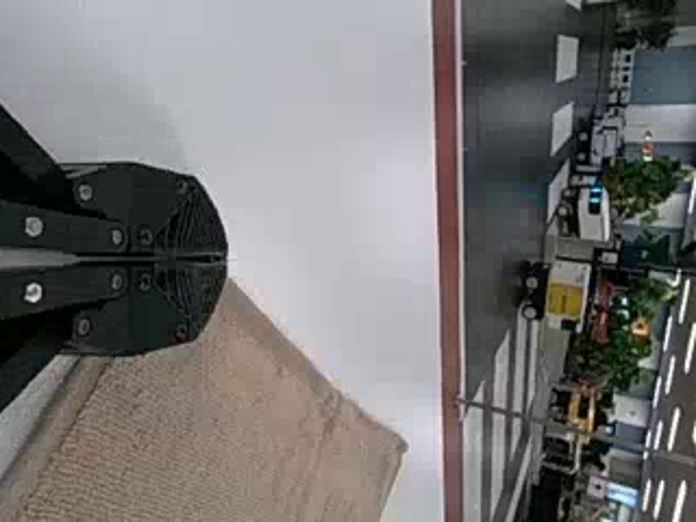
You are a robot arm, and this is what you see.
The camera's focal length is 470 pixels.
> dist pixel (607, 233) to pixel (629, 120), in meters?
9.21
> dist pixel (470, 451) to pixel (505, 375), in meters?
1.28
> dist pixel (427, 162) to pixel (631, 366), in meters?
11.07
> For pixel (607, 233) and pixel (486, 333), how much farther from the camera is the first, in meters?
2.22
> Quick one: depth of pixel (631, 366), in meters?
9.48
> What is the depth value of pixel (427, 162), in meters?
0.43
